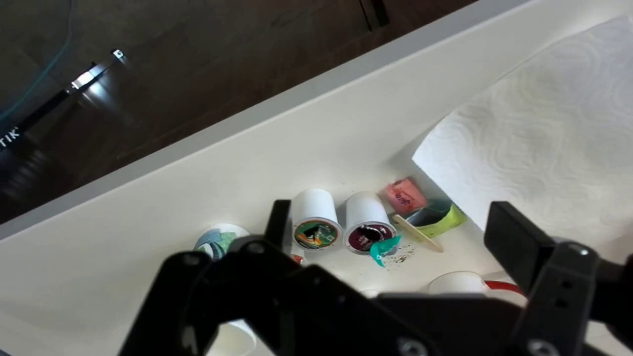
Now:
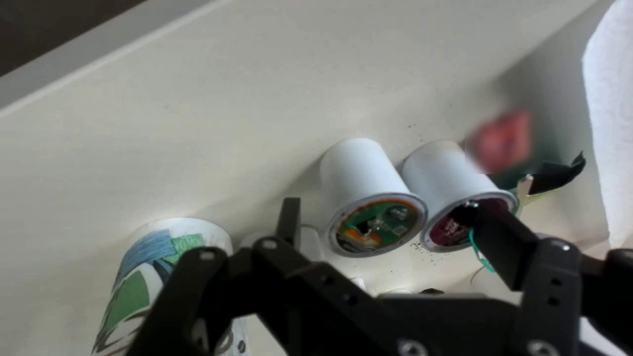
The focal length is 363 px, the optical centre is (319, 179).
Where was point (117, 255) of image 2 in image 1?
[194, 241]
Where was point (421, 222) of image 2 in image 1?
[339, 234]
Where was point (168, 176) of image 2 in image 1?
[220, 201]
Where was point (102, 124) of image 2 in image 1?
[194, 177]
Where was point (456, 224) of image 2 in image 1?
[366, 239]
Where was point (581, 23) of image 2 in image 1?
[422, 138]
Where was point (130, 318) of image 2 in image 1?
hidden
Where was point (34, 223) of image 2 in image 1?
[159, 219]
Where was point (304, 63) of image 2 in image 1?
[281, 154]
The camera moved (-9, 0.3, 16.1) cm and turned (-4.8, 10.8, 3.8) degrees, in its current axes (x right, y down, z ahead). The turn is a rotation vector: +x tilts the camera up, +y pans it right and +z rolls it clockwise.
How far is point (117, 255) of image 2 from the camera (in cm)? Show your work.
Match in image 1: (194, 241)
Lens distortion: small
Without the rotation = (194, 241) rotated by (4.8, -10.8, -3.8) degrees = (117, 225)
Shift in y = 225 - 255 = -30 px
Pixels from centre = 225 - 179 = 46 px
Depth = (focal length * move down - pixels from centre * move ahead) / shift = (363 * 0.3 - 46 * 16.1) / (-30) = (108.9 - 740.6) / (-30) = -631.7 / (-30) = 21.1 cm
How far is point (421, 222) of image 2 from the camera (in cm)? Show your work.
Match in image 1: (339, 234)
Lens distortion: small
Without the rotation = (339, 234) rotated by (4.8, -10.8, -3.8) degrees = (273, 204)
Shift in x = 273 - 421 = -148 px
Pixels from centre = 273 - 319 = -46 px
Depth = (focal length * move right - pixels from centre * move ahead) / shift = (363 * (-9) - (-46) * 16.1) / (-148) = (-3267 - (-740.6)) / (-148) = -2526.4 / (-148) = 17.1 cm
